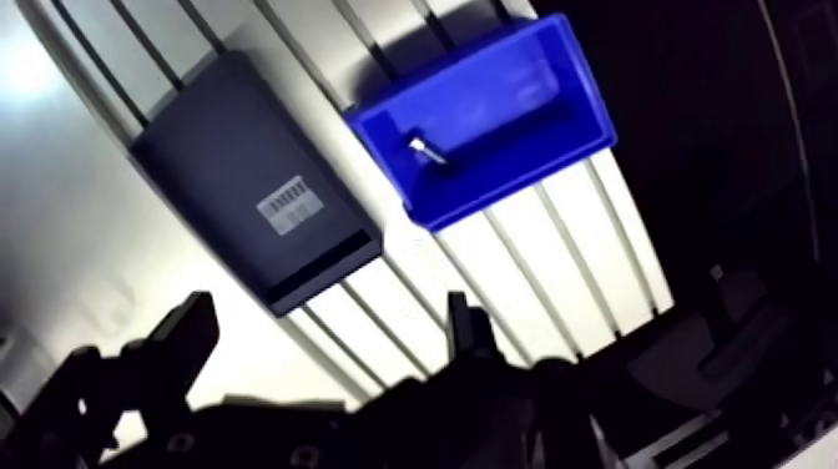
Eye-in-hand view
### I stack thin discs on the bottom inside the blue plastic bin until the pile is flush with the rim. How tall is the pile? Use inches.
2.8 in

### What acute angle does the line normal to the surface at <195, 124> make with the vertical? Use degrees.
3°

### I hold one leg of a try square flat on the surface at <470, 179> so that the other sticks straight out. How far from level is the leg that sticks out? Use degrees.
5°

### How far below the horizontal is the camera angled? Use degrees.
65°

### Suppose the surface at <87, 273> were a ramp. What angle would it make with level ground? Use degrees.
0°

